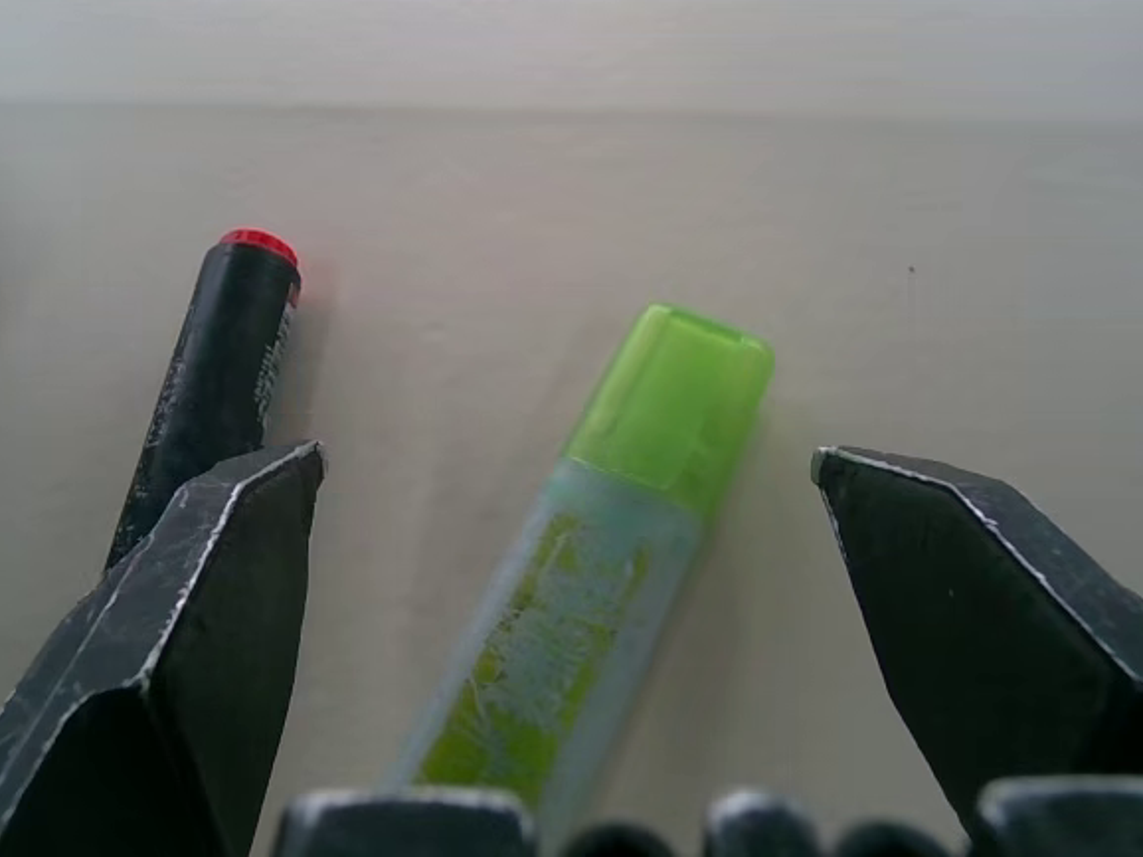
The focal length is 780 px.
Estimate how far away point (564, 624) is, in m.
0.112
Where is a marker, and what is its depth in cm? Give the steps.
Pixel: (216, 382)
Edge pixels: (160, 390), (263, 424)
Span in the image = sqrt((263 - 160)^2 + (424 - 390)^2) = 108 px
Real span: about 1.9 cm
Depth = focal length * real span / span in the image = 780 * 1.9 / 108 = 13.7 cm
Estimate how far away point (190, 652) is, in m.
0.061
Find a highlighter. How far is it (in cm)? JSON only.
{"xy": [582, 598], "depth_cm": 11.3}
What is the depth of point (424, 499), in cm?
13.0
